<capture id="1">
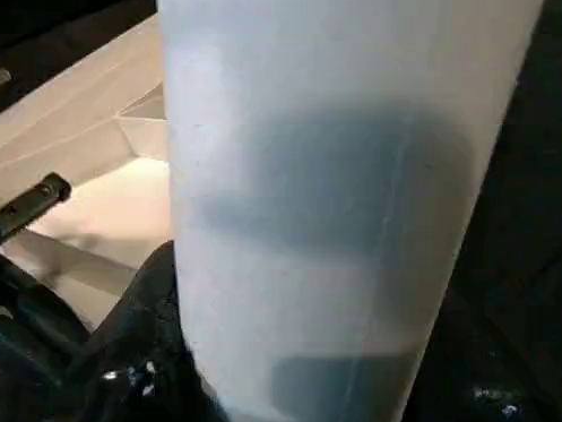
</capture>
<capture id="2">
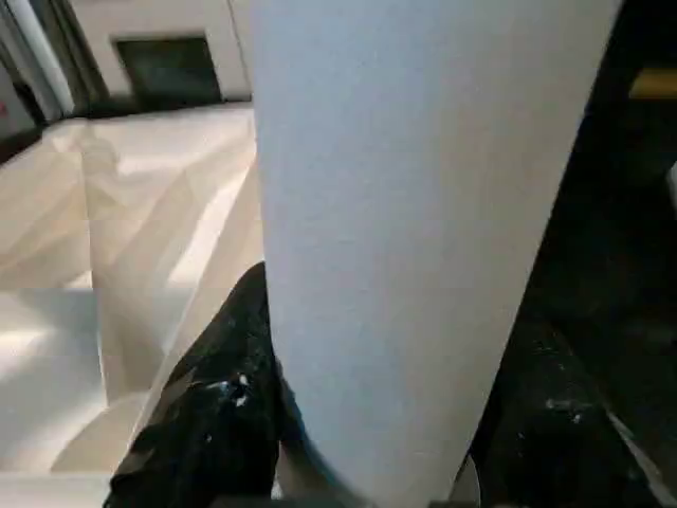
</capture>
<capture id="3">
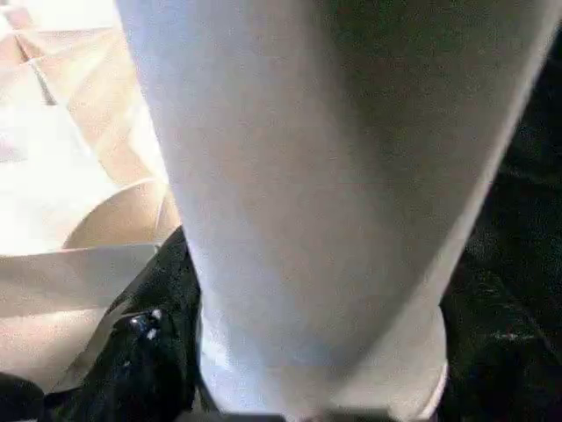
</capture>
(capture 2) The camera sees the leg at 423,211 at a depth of forty-nine millimetres.
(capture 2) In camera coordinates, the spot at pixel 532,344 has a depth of seventy-one millimetres.
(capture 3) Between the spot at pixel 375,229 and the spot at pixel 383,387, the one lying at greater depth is the spot at pixel 383,387.
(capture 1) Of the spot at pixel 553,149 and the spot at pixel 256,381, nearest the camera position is the spot at pixel 256,381.
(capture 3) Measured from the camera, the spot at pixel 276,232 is fifty-one millimetres away.
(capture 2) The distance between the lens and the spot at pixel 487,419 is seventy-four millimetres.
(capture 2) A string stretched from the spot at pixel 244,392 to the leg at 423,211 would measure thirty-eight millimetres.
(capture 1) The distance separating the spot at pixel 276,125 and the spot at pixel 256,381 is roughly thirty-seven millimetres.
